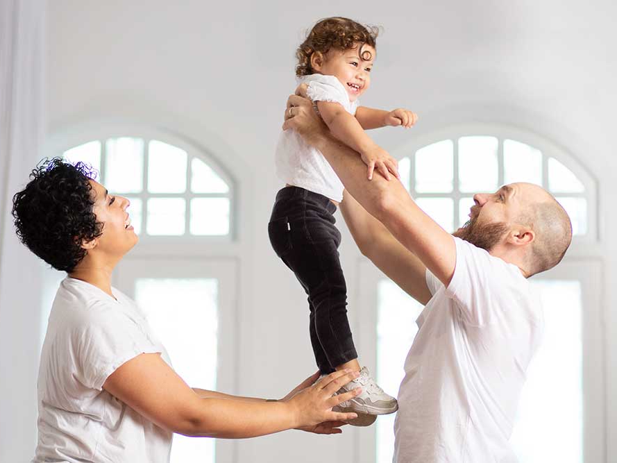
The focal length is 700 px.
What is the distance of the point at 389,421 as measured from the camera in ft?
12.6

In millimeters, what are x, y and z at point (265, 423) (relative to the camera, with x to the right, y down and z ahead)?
(-104, 464, 1680)

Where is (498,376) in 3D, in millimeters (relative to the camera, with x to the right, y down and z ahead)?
(482, 367, 1767)

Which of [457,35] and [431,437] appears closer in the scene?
[431,437]

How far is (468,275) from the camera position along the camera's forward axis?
1619mm

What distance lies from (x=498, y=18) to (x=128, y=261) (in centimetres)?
245

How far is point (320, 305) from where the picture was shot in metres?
1.86

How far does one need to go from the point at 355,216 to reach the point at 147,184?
7.23ft

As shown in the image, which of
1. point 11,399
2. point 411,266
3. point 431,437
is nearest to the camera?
point 431,437

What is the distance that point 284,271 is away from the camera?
378cm

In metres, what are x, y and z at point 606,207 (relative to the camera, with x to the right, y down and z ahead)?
(1.59, -0.13, 3.73)

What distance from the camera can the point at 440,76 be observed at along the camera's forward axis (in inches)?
149

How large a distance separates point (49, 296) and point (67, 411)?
2.62 meters

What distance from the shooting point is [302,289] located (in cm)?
371

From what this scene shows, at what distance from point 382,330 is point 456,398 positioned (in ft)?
6.97

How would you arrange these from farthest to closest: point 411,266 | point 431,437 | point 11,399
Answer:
1. point 11,399
2. point 411,266
3. point 431,437

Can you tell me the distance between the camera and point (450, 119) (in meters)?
3.86

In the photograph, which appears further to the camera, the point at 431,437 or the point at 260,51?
the point at 260,51

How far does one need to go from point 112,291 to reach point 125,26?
2.61m

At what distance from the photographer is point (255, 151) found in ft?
12.6

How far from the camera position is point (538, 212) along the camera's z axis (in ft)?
6.16

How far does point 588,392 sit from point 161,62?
9.70 feet

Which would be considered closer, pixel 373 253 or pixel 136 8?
pixel 373 253
